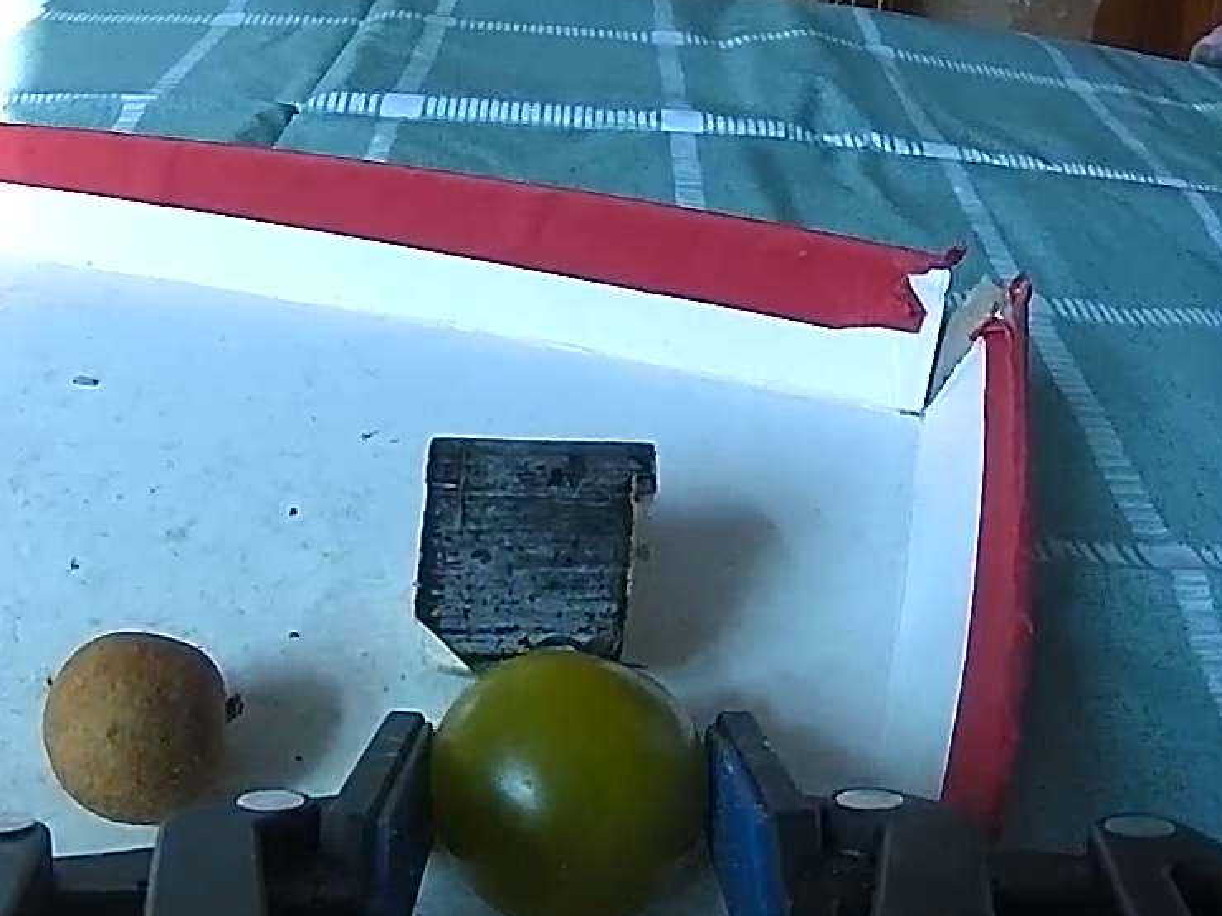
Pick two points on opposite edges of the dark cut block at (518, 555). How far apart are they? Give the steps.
Actual size ≈ 3.0 cm
Edges: (418, 552), (636, 559)
Size in the image = sqrt((636 - 418)^2 + (559 - 552)^2) = 218 px
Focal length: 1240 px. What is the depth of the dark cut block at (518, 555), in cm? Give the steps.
Depth = focal length * actual size / size in the image = 1240 * 3.0 / 218 = 17.1 cm
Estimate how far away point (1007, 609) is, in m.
0.158
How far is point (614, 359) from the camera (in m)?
0.258
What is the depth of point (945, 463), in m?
0.220
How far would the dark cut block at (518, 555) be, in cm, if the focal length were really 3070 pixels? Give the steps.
Depth = focal length * actual size / size in the image = 3070 * 3.0 / 218 = 42.2 cm
